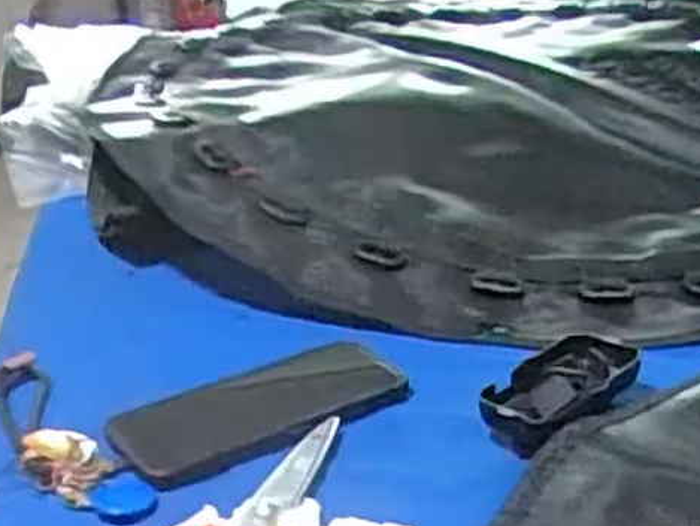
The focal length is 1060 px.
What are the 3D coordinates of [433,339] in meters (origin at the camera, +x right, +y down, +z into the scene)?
(0.056, 0.052, 0.708)

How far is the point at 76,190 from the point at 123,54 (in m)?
0.262

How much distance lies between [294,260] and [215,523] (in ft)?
0.873

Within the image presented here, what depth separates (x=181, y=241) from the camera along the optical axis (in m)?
0.813

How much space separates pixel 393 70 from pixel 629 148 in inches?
10.59

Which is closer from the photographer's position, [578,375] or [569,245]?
[578,375]

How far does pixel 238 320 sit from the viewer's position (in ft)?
2.545

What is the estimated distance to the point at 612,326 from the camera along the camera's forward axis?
0.700 metres

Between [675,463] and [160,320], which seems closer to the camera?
[675,463]

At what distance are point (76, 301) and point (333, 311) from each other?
308 mm

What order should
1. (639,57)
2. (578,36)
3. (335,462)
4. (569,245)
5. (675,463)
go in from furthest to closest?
(578,36)
(639,57)
(569,245)
(335,462)
(675,463)

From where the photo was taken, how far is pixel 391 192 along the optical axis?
2.786 feet

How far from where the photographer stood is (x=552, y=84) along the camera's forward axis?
1.131 meters

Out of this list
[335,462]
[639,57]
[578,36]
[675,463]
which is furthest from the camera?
[578,36]

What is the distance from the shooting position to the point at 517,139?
0.980 m

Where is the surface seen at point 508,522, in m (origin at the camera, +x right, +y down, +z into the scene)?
(0.076, 0.125, 0.500)

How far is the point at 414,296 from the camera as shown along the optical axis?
2.430 feet

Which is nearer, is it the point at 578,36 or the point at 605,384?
the point at 605,384

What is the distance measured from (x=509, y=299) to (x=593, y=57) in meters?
0.604

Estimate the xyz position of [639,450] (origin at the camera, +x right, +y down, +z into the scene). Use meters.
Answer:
(0.147, 0.095, 0.525)

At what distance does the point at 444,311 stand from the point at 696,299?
18.6cm

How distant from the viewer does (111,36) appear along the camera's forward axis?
1.280m

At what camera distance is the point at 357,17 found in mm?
1364
